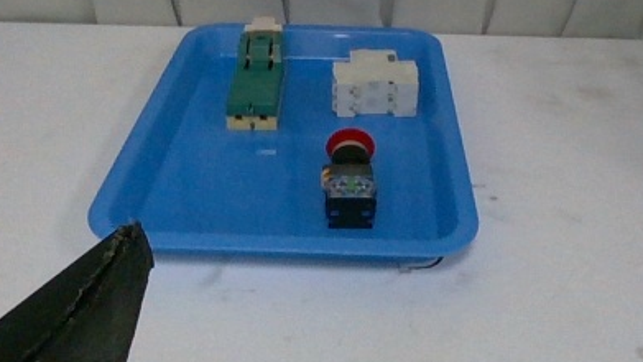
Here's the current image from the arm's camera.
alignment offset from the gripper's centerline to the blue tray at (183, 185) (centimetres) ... left by 13.3, down by 24.7
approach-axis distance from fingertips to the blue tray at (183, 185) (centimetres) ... 32.8
